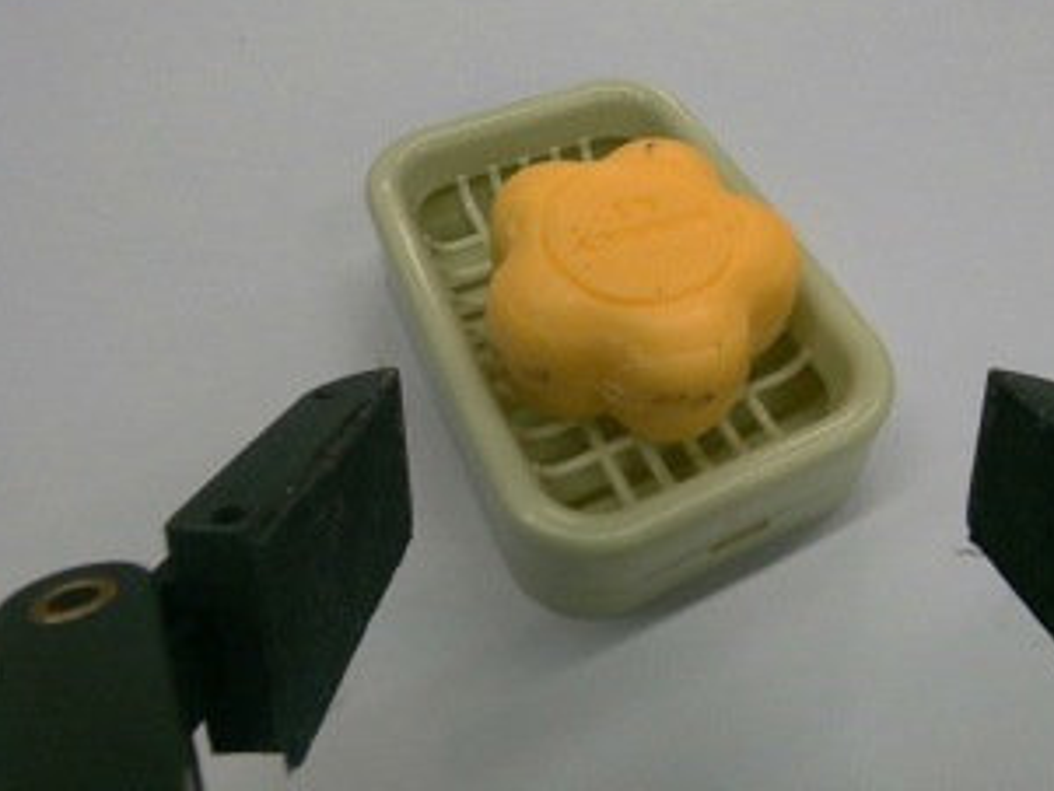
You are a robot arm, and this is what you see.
Scanning the photo from top to bottom, do you reach the slotted drain grid before the orange flower-shaped soap?
no
If the photo were flipped upside down, which of the orange flower-shaped soap or the slotted drain grid would end up nearer the bottom edge?
the orange flower-shaped soap
